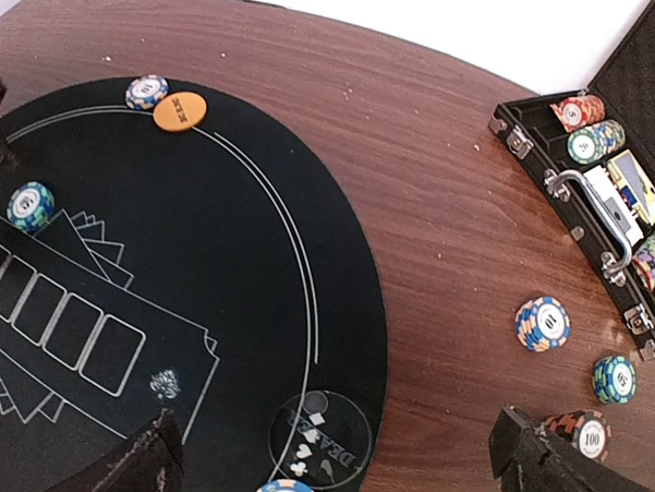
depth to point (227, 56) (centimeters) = 34.8
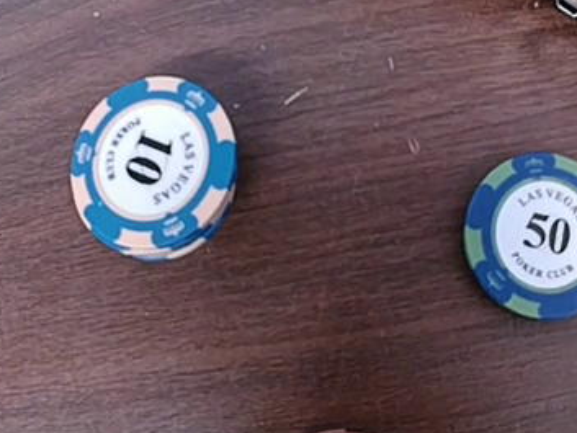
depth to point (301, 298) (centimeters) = 12.9
